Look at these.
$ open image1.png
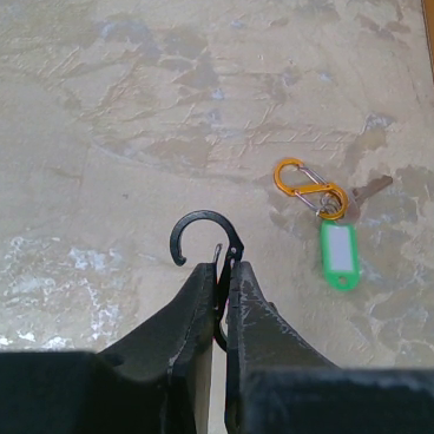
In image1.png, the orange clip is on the right.
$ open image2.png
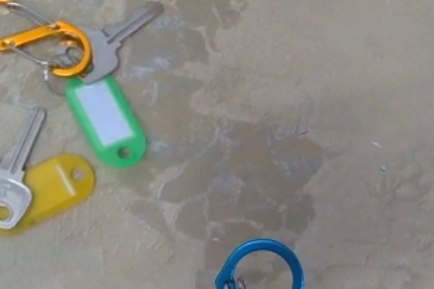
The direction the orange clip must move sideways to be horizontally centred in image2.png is right.
